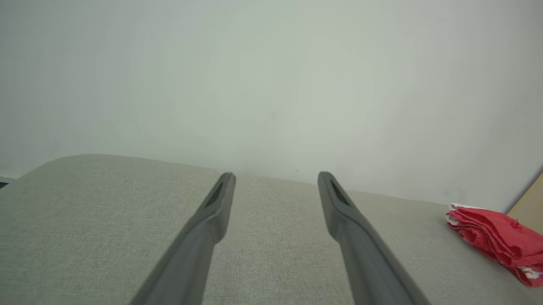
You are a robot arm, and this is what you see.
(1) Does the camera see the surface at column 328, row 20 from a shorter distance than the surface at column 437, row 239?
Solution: Nope
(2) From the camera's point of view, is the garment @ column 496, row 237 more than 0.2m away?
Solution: Yep
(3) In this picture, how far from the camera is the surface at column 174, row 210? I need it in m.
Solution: The camera is 0.284m from the surface at column 174, row 210.
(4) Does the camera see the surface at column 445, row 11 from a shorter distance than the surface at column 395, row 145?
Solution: Yep
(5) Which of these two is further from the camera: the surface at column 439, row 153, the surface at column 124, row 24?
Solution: It's the surface at column 439, row 153.
